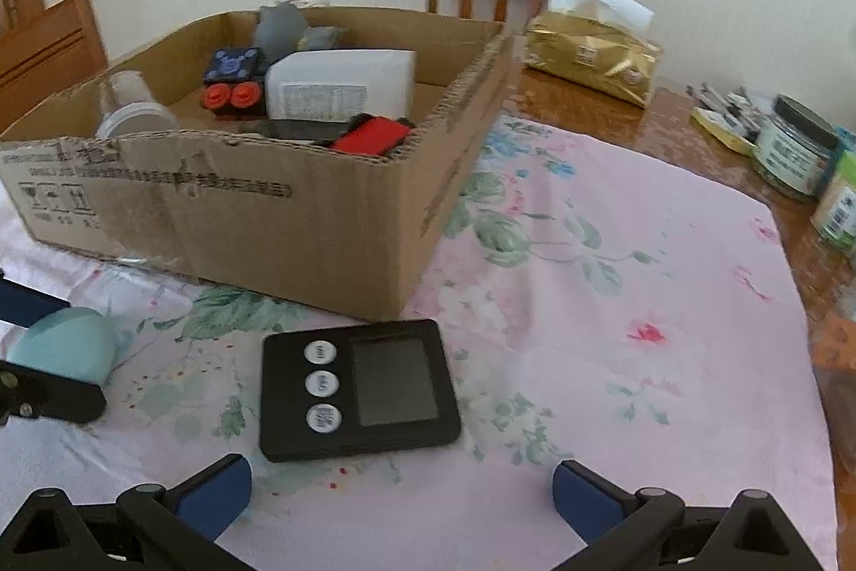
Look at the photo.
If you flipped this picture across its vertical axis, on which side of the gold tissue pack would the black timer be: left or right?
right

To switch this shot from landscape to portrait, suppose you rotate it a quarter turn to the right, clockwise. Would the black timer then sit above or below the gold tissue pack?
above

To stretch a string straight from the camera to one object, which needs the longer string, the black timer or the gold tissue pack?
the gold tissue pack

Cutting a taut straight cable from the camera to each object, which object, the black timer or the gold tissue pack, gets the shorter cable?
the black timer

